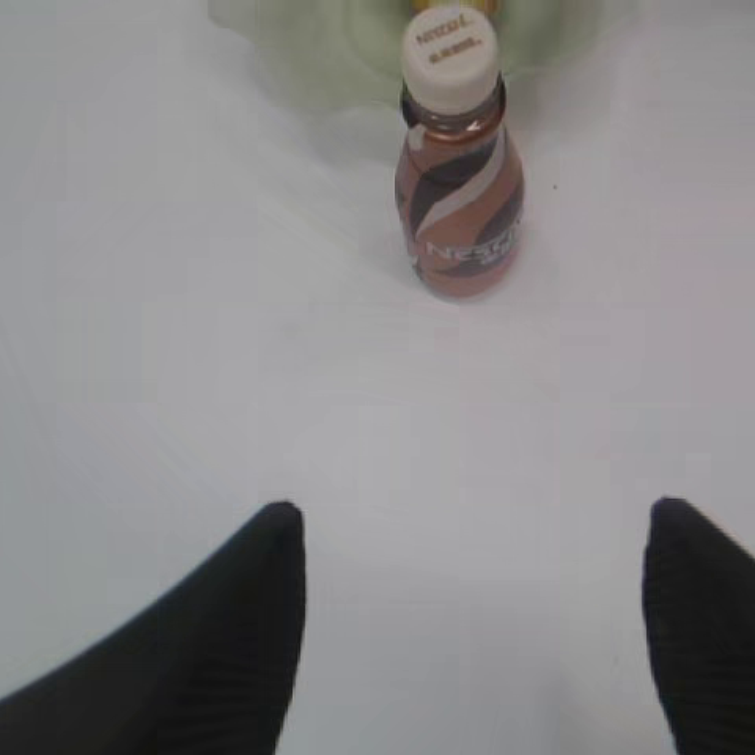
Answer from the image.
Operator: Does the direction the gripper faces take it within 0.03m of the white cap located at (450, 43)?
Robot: no
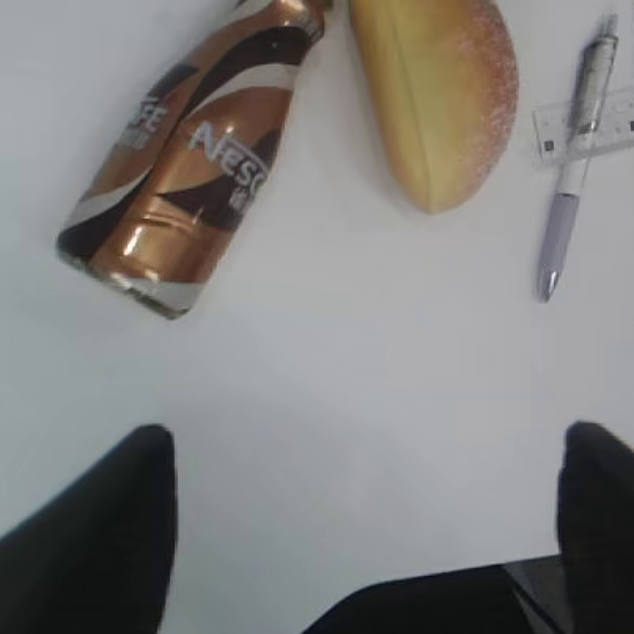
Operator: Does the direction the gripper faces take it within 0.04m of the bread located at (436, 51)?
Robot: no
